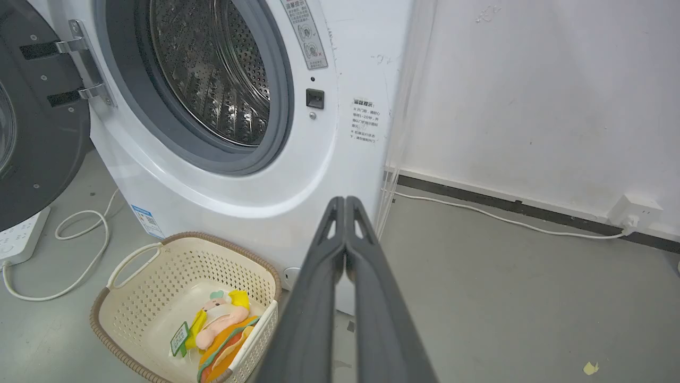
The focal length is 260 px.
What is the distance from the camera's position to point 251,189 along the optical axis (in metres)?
0.462

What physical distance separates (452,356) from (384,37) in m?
0.607

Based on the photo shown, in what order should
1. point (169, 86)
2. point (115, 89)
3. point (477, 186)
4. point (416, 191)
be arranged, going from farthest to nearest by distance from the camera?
1. point (416, 191)
2. point (477, 186)
3. point (169, 86)
4. point (115, 89)

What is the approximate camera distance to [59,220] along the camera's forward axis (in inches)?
31.20

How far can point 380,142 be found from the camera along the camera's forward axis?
297 millimetres

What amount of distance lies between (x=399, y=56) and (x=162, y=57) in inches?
18.42

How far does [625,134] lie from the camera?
630 millimetres

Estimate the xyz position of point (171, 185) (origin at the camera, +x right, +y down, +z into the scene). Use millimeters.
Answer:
(-335, -7, 526)

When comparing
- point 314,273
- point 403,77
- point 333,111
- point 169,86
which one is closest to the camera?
point 314,273

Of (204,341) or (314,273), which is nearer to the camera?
(314,273)

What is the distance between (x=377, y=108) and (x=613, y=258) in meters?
0.938

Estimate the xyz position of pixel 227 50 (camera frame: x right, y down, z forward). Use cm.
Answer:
(-24.5, -30.9, 57.8)

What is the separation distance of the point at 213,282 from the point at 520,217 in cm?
93.1

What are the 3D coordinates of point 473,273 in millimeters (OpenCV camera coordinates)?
(364, 224, 690)

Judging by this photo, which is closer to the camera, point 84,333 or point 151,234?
point 84,333

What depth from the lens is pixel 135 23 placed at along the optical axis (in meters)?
0.410

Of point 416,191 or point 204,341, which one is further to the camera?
point 416,191

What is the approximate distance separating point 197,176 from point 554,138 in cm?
88.8

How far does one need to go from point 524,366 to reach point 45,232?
1319 millimetres

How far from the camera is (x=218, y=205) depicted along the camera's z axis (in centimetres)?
51.3

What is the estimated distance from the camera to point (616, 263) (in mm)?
713

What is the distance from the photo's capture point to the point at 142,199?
1.980 feet

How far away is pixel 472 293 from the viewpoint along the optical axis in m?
0.648
